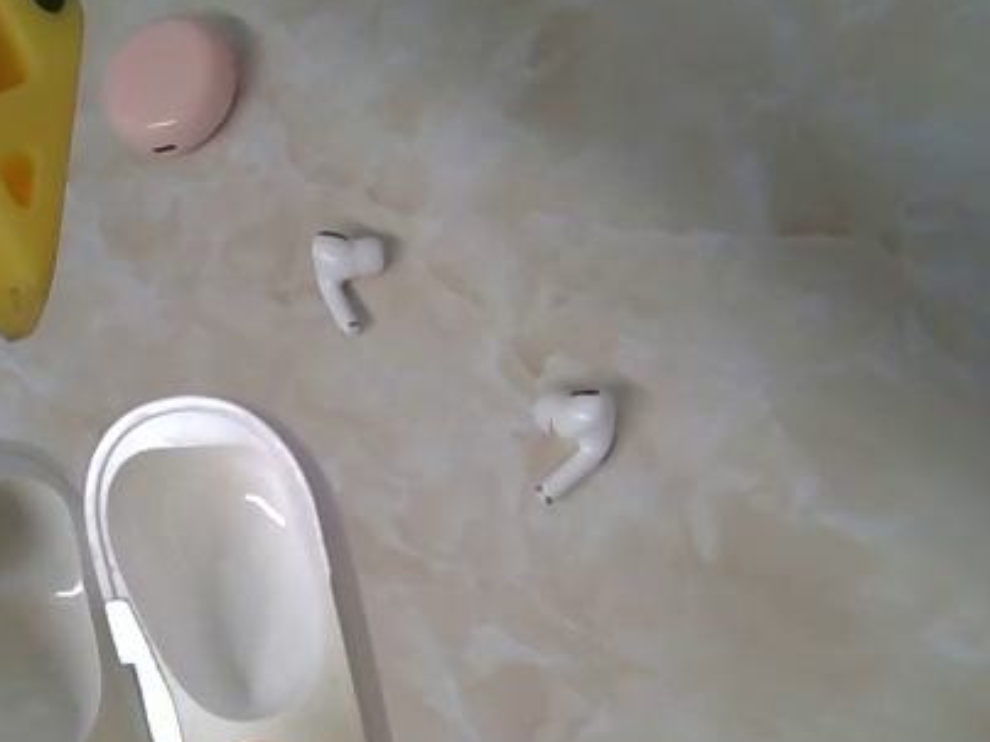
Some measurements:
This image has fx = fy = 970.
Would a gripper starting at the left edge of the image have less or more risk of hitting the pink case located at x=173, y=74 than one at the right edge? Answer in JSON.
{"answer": "more"}
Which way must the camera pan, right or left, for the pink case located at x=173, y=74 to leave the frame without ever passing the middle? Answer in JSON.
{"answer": "right"}
